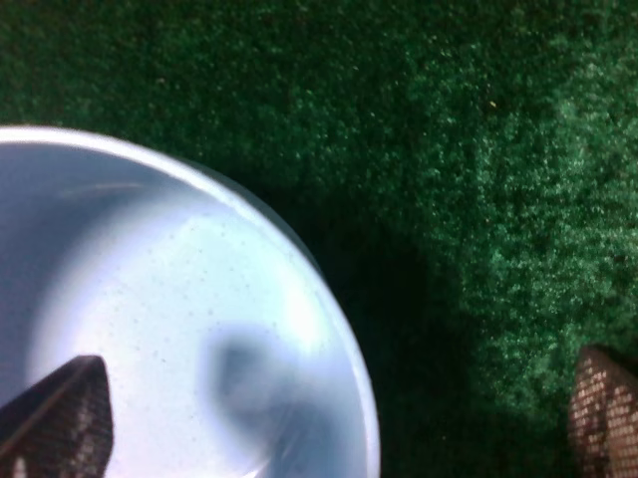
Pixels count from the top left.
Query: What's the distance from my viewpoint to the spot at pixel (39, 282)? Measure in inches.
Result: 6.1 inches.
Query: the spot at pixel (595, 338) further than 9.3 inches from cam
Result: No.
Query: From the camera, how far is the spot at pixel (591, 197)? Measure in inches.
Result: 6.3 inches.
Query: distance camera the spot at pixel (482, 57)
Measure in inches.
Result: 6.0 inches.
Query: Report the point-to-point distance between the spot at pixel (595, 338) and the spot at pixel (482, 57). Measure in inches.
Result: 3.2 inches.
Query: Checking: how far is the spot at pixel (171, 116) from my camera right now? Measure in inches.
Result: 6.0 inches.
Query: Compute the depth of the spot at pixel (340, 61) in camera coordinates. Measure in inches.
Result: 6.0 inches.
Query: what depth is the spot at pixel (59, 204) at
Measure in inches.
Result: 5.7 inches.
